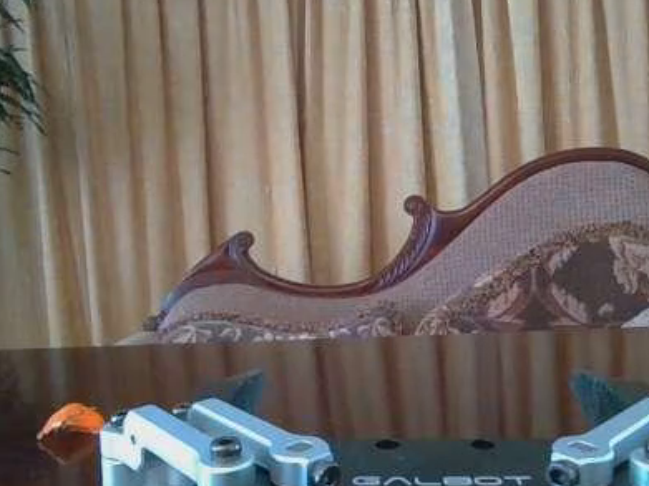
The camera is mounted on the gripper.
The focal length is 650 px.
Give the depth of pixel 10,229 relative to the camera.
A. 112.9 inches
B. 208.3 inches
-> A. 112.9 inches
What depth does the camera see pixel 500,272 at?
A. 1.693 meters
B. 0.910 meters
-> A. 1.693 meters
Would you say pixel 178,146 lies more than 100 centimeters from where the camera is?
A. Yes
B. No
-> A. Yes
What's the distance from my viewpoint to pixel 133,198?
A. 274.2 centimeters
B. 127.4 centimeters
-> A. 274.2 centimeters
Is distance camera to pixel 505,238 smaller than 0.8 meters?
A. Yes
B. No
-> B. No
